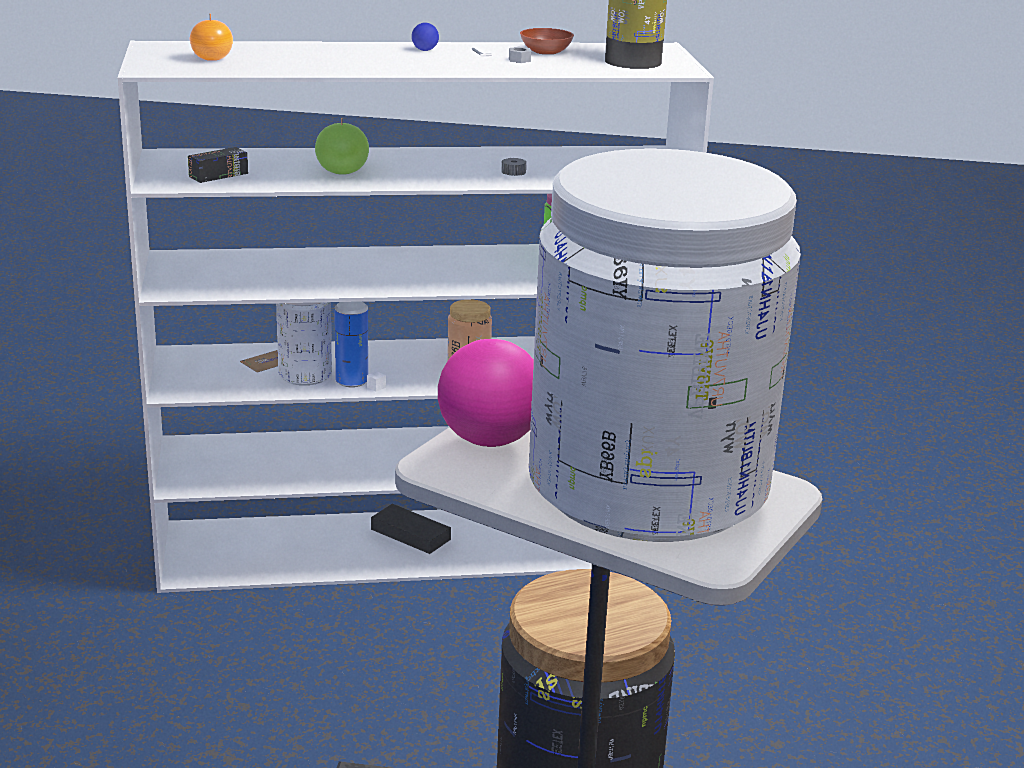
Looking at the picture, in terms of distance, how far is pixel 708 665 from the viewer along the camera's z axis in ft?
7.83

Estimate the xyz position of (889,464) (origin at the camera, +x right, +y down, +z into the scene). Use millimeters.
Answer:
(752, 160, 3014)

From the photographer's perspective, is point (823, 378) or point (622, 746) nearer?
point (622, 746)

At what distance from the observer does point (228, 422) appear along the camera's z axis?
3070 mm

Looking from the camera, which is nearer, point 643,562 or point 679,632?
point 643,562

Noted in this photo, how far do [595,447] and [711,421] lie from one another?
3.9 cm

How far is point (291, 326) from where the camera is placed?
2392mm

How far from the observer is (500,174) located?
7.739ft

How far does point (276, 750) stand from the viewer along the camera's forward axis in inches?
85.24

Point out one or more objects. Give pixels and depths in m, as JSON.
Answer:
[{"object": "jar", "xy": [661, 341], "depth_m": 0.468}]

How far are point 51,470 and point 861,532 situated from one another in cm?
151.9

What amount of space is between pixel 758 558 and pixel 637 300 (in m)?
0.10

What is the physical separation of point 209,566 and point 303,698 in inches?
15.71

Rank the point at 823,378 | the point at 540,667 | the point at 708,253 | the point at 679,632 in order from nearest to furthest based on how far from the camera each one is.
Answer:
the point at 708,253
the point at 540,667
the point at 679,632
the point at 823,378

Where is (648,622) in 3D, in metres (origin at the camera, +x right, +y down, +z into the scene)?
(0.065, 0.114, 0.723)

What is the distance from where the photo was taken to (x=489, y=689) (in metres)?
2.31

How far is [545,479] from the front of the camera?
51.5 cm

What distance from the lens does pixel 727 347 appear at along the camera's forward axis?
18.60 inches
